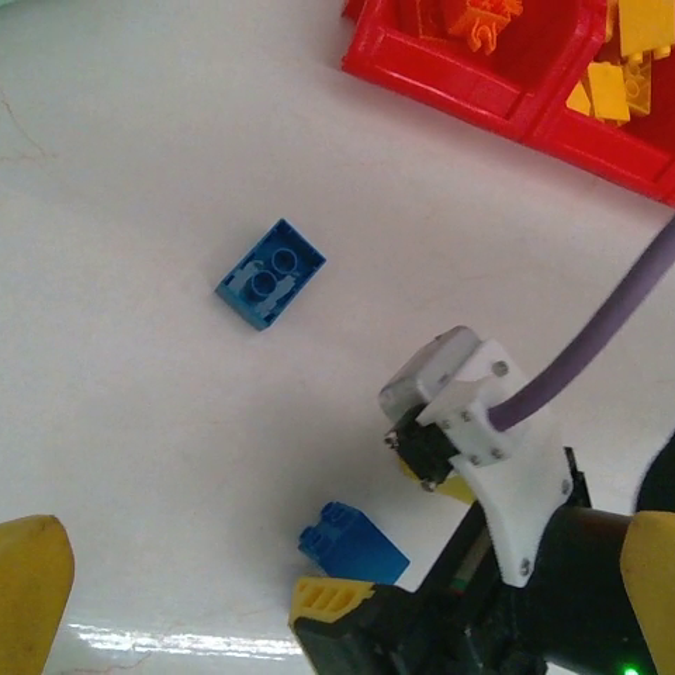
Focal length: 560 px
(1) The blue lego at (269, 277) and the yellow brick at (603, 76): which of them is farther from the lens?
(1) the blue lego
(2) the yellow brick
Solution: 2
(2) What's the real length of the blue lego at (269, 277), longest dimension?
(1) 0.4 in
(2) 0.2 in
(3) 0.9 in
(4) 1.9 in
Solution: 4
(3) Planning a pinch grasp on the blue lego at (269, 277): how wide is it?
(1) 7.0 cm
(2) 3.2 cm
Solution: 2
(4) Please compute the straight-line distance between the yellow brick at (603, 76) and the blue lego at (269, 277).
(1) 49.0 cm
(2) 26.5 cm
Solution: 2
